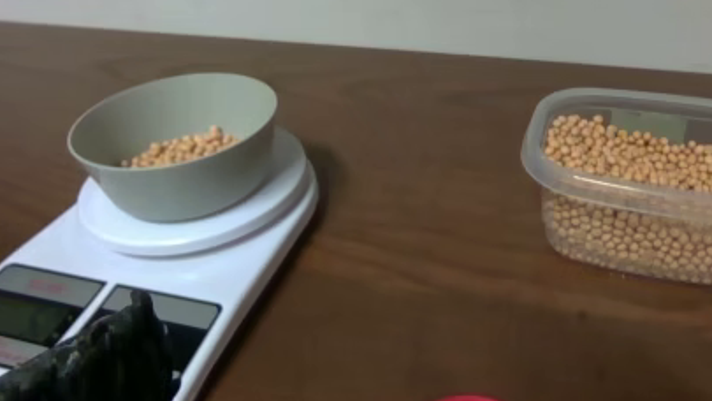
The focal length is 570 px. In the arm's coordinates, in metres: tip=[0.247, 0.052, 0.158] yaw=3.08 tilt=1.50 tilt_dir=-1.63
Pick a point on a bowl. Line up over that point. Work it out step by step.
Bowl: at (143, 122)
Going straight down, the gripper lands: below the picture
Error right in the picture ~ -0.202 m
Error up in the picture ~ 0.274 m
Picture right, in the arm's axes = (cos(yaw), sin(yaw)) = (cos(3.08), sin(3.08)) = (-0.998, 0.062)
Picture up, in the arm's axes = (-sin(yaw), cos(yaw)) = (-0.062, -0.998)
Move = error right * picture right + error up * picture up = -0.202 * (-0.998, 0.062) + 0.274 * (-0.062, -0.998) = (0.185, -0.286) m
Target = tip + move = (0.247, 0.052) + (0.185, -0.286) = (0.432, -0.234) m
Distance to move = sqrt(0.185**2 + (-0.286)**2) = 0.341 m
Lined up before the move (within 0.02 m)? 0.341 >= 0.02, so no
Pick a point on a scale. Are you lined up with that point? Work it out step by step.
Scale: at (46, 308)
Going straight down, the gripper lands: below the picture
Error right in the picture ~ -0.214 m
Error up in the picture ~ 0.154 m
Picture right, in the arm's axes = (cos(yaw), sin(yaw)) = (cos(3.08), sin(3.08)) = (-0.998, 0.062)
Picture up, in the arm's axes = (-sin(yaw), cos(yaw)) = (-0.062, -0.998)
Move = error right * picture right + error up * picture up = -0.214 * (-0.998, 0.062) + 0.154 * (-0.062, -0.998) = (0.204, -0.167) m
Target = tip + move = (0.247, 0.052) + (0.204, -0.167) = (0.451, -0.115) m
Distance to move = sqrt(0.204**2 + (-0.167)**2) = 0.264 m
Lined up (within 0.02 m)? 0.264 >= 0.02, so no
